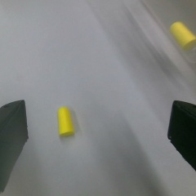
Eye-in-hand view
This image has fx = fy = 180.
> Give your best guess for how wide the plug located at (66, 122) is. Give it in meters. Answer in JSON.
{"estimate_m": 0.011}
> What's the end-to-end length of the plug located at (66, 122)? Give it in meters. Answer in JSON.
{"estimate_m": 0.025}
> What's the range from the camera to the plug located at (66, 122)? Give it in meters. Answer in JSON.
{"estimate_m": 0.147}
